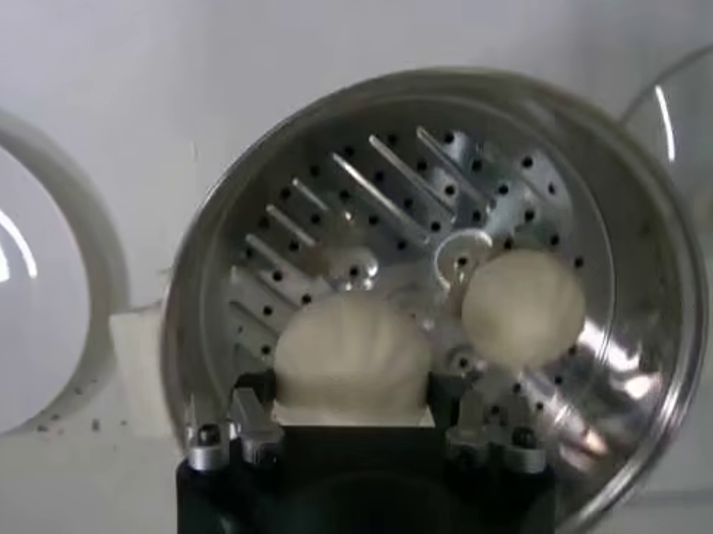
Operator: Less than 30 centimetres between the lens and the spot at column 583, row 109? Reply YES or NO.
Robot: YES
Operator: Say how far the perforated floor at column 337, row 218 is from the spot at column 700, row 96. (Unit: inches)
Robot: Close to 15.3 inches.
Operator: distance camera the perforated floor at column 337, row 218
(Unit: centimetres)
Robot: That's 31.0 centimetres.
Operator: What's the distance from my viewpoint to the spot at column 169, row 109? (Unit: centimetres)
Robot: Depth: 41.4 centimetres.
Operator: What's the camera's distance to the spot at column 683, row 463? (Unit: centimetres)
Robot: 56.9 centimetres.
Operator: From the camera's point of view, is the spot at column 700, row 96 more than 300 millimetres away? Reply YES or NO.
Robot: YES
